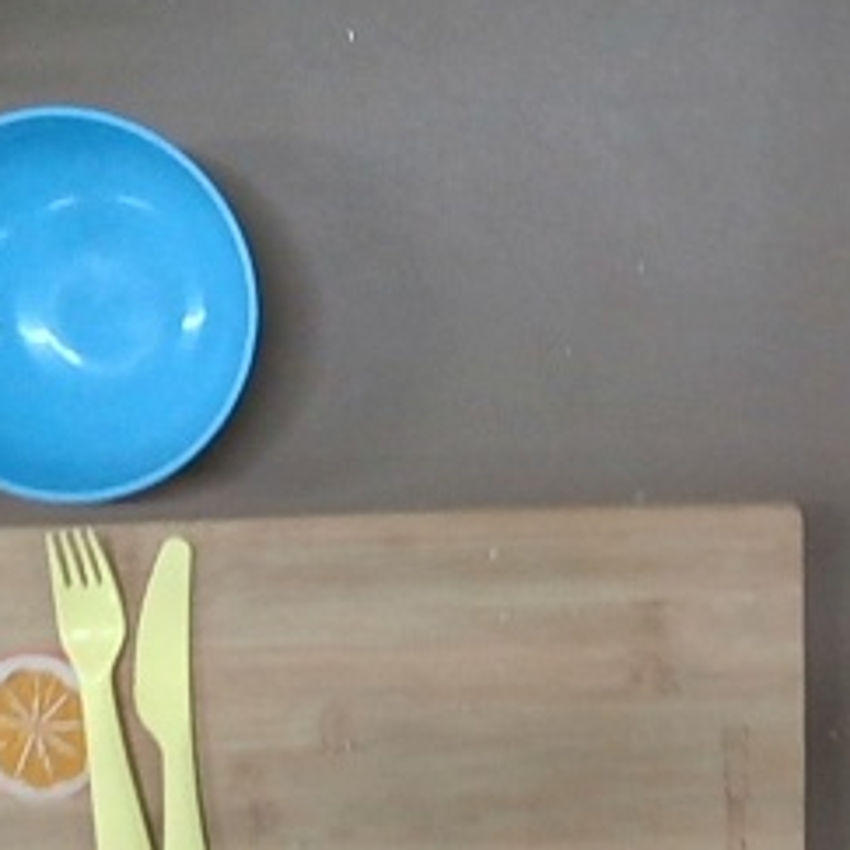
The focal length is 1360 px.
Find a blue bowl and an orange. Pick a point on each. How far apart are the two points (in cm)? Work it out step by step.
Blue bowl: at (64, 278), depth ≈ 50.3 cm
Orange: at (26, 715), depth ≈ 52.0 cm
Offset in the image plane ≈ 16.7 cm
Depth offset = 52.0 − 50.3 = 1.7 cm
Straight-line distance = √(offset in the image plane² + depth offset²) = √(16.7² + 1.7²) = 16.8 cm
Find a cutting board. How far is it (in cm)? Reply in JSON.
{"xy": [501, 732], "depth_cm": 51.7}
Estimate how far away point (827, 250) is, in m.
0.505
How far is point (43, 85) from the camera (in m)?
0.508
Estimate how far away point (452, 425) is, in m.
0.518
